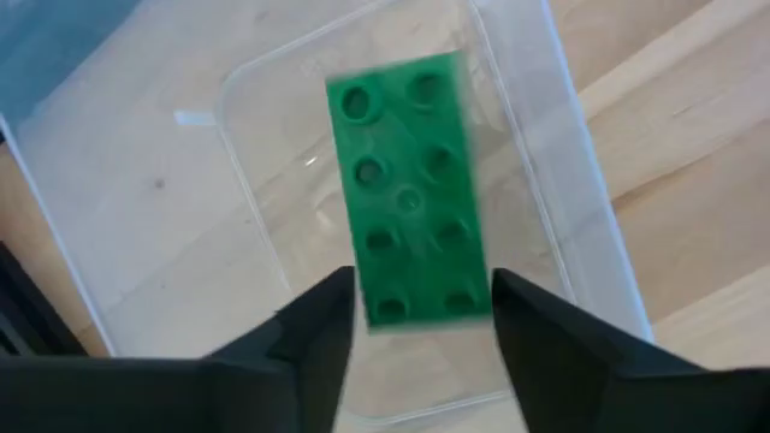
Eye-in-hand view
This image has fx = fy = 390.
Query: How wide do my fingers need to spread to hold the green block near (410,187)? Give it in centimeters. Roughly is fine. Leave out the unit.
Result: 3
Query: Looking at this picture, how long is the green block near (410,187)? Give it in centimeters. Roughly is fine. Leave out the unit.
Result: 6
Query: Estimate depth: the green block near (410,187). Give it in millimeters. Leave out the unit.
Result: 97
